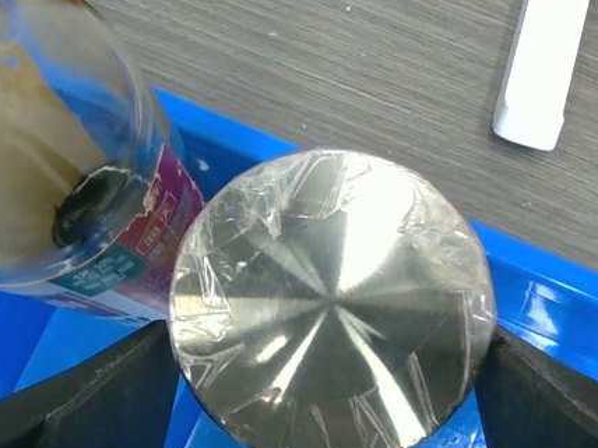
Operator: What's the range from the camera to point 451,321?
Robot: About 11.9 cm.
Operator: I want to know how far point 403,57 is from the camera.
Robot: The depth is 31.7 cm.
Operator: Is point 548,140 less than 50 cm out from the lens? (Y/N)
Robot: Y
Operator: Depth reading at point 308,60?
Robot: That's 31.9 cm.
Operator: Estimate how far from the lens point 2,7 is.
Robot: Close to 11.4 cm.
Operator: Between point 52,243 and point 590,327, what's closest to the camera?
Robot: Point 52,243 is nearer.
